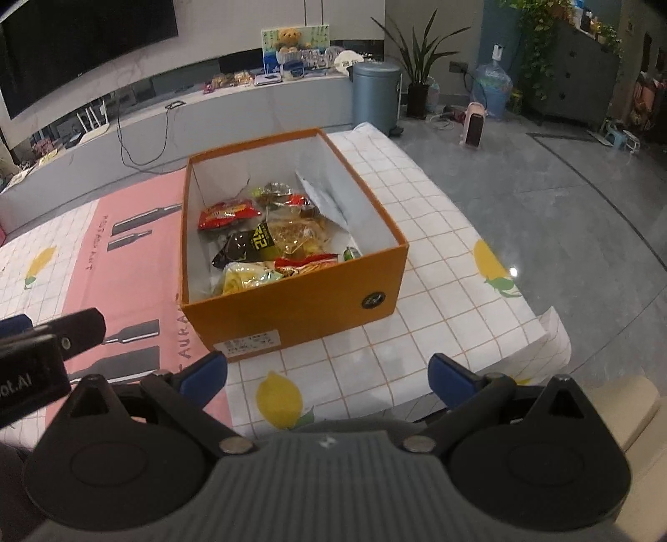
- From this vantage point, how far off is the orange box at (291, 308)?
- About 289 mm
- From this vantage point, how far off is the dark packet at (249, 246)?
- About 388 mm
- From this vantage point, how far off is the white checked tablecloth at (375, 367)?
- About 324 mm
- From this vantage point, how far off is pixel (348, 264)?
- About 269 mm
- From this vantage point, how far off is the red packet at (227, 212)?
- About 429 mm
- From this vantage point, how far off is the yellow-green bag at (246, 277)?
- About 317 mm
